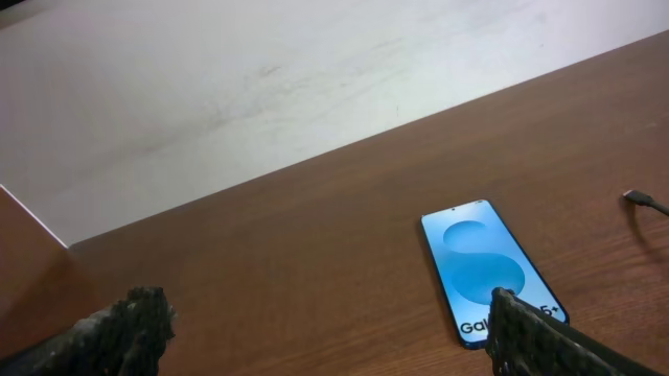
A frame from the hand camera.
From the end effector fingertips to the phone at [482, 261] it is 24.2 centimetres.
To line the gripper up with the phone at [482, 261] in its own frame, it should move 12.9 centimetres to the right and 11.6 centimetres down.
